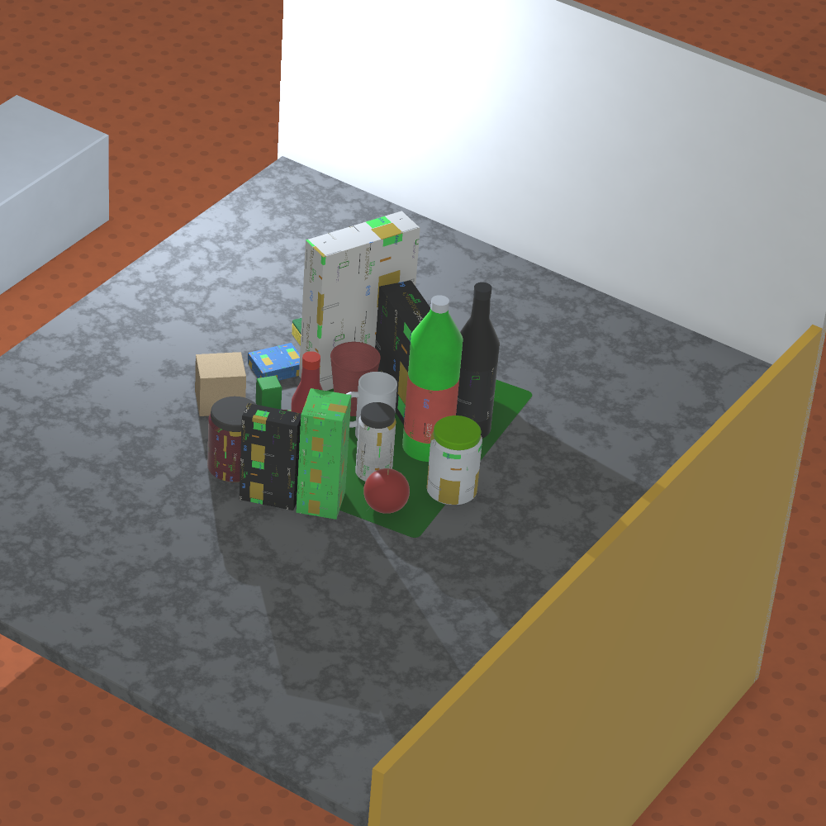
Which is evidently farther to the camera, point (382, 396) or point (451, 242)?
point (451, 242)

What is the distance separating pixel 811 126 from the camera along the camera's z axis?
4.68 meters

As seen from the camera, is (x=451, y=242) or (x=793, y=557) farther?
(x=793, y=557)

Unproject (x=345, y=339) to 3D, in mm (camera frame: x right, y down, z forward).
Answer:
(-119, -129, 4797)

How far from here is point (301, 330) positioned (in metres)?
4.81

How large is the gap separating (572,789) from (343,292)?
0.95 meters

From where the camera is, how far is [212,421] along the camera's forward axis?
14.996 ft

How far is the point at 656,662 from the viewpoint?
4825mm

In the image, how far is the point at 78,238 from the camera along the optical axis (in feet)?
21.23

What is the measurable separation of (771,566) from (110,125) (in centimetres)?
245.2

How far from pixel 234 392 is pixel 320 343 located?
174 millimetres

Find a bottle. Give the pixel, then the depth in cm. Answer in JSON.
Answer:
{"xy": [478, 363], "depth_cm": 465.4}

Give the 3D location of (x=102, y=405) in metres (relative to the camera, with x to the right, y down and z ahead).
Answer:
(-0.543, -0.012, 4.768)

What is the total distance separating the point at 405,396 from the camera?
15.562ft

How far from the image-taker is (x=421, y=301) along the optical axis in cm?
472.8

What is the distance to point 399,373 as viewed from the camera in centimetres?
474.8

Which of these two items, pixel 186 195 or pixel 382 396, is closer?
pixel 382 396

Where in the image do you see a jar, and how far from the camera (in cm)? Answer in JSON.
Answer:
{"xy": [225, 438], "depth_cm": 456.1}

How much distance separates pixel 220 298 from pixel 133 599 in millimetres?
846
